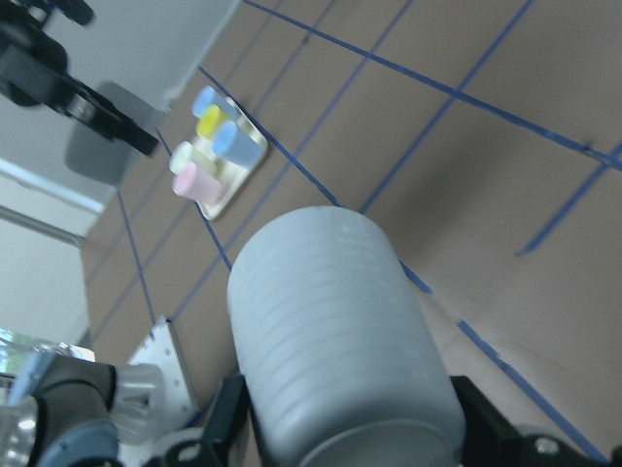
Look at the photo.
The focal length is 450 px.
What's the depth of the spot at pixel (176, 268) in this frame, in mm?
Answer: 1025 mm
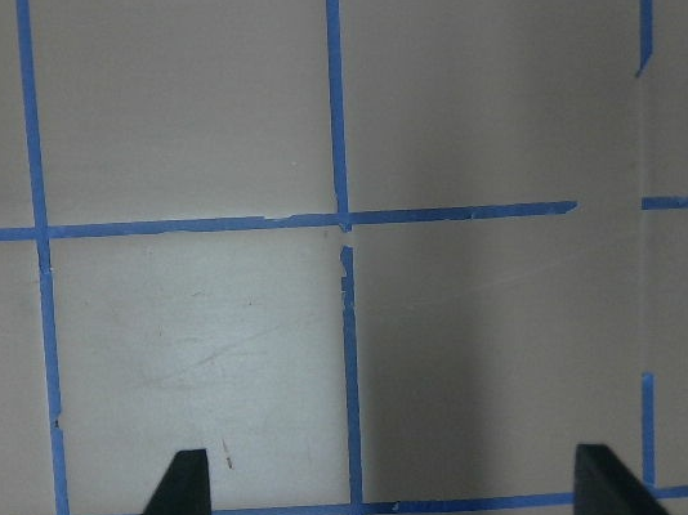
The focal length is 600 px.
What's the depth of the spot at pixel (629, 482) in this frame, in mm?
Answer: 126 mm
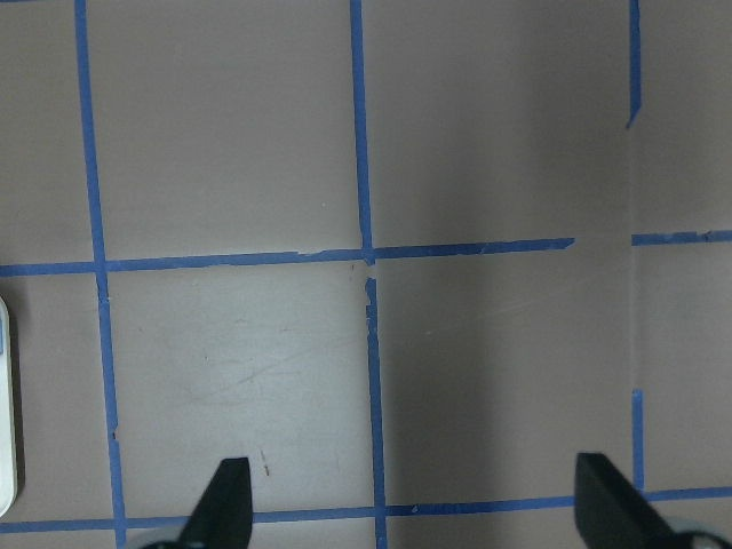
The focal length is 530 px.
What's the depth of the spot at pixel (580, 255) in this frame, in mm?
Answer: 474 mm
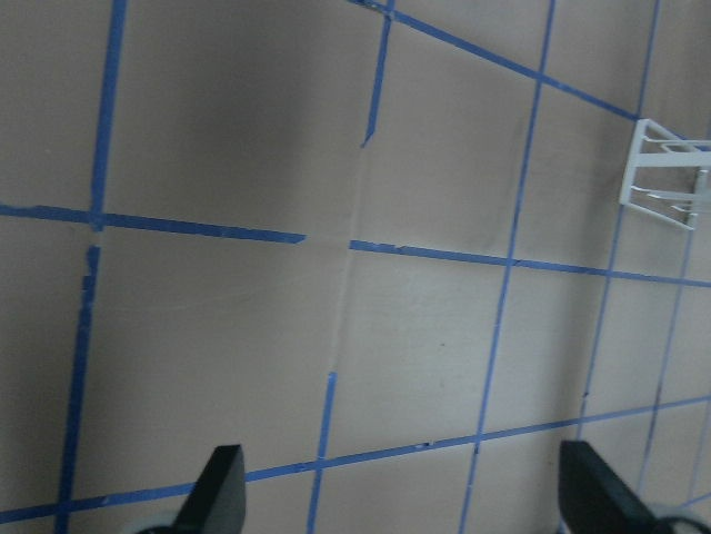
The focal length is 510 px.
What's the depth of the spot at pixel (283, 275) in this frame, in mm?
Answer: 509 mm
